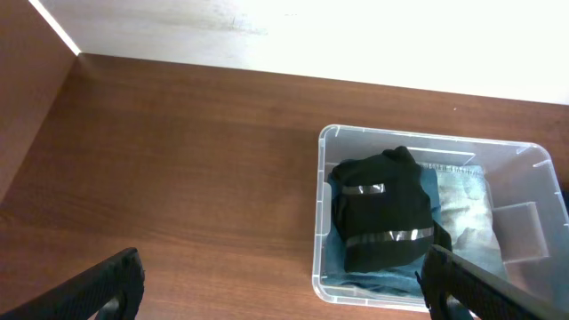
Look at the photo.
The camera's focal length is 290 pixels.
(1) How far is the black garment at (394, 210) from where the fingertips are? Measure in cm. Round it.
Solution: 39 cm
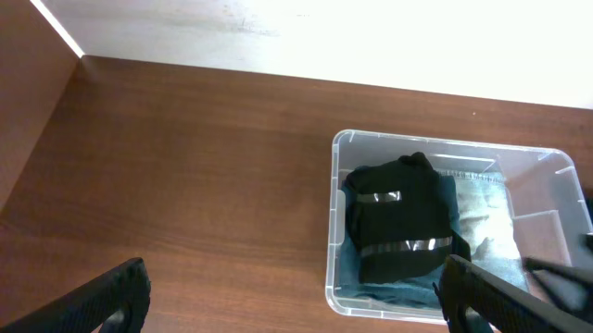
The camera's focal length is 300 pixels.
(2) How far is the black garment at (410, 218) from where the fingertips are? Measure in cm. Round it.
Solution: 39 cm
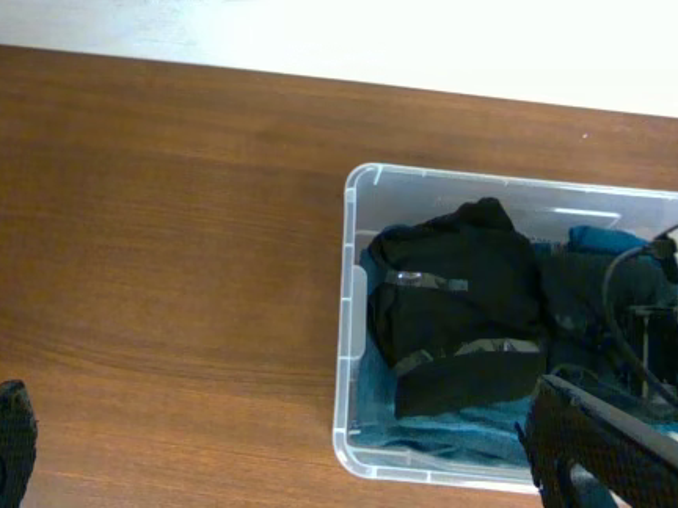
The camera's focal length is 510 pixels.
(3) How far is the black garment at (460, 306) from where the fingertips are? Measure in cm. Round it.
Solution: 39 cm
